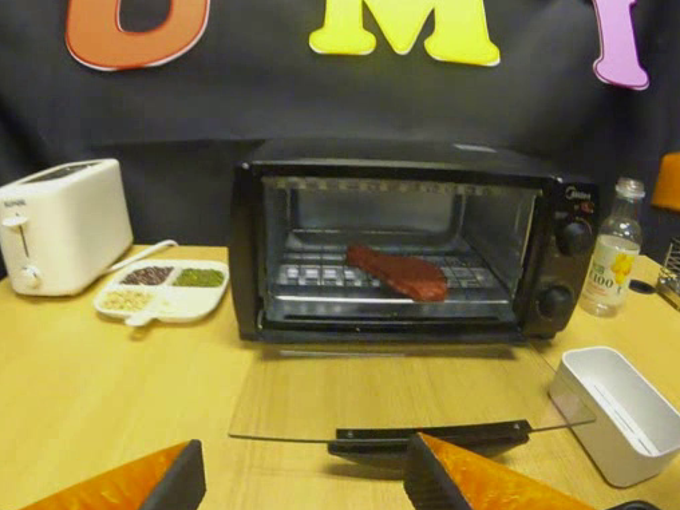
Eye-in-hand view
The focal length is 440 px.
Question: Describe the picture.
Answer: An open black toaster oven with a reddish-brown piece of food inside sits on a wooden table, with a white toaster, a divided dish, a bottle and an empty white container around it.

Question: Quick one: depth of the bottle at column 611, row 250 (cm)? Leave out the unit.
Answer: 42.5

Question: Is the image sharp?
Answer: It is a little soft and grainy, but the main objects are easy to make out.

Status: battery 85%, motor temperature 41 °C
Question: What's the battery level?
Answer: The battery is at 85%.

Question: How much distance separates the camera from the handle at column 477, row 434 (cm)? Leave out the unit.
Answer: 24.5

